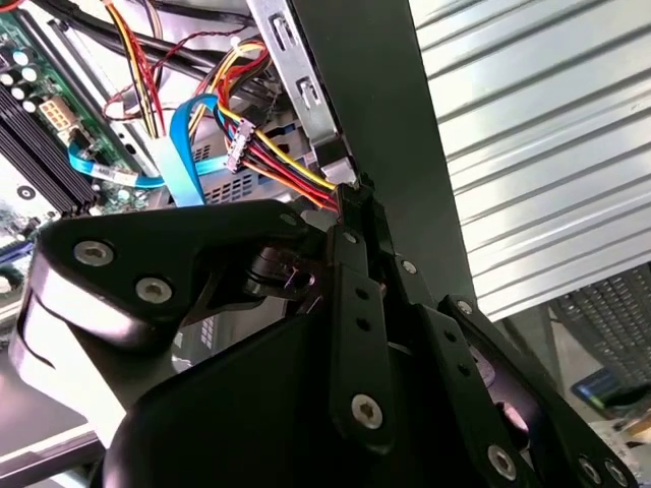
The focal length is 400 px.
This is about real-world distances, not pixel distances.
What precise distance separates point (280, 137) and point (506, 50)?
20.1 centimetres

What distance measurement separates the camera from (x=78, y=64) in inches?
10.51

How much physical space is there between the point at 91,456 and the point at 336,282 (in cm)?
24.5

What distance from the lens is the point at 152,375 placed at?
0.240ft

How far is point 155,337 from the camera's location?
7.2 cm

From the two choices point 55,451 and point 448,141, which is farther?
point 448,141

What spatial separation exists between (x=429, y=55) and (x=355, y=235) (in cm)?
24.6

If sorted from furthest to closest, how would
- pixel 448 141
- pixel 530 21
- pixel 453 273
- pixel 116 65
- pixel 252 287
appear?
pixel 448 141 → pixel 530 21 → pixel 116 65 → pixel 453 273 → pixel 252 287

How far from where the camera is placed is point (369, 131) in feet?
0.506

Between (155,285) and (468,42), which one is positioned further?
(468,42)

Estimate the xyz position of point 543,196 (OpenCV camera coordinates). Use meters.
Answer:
(0.225, -0.047, 0.411)

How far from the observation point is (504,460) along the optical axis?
68mm

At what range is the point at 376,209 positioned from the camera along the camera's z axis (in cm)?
14.6

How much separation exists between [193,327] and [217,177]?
0.097 m

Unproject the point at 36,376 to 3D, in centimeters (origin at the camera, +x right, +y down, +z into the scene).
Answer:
(-5.8, 2.7, 8.1)

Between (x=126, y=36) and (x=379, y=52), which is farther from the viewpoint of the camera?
(x=126, y=36)

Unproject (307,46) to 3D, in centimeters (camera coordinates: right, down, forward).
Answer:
(-0.6, -6.7, 13.8)

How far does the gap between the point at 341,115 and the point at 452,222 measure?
75 millimetres

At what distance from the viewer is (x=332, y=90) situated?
0.143m

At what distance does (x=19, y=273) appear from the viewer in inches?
13.52

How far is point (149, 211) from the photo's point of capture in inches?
3.57

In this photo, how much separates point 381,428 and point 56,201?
0.327 meters

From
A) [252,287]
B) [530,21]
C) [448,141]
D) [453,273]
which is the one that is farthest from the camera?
[448,141]
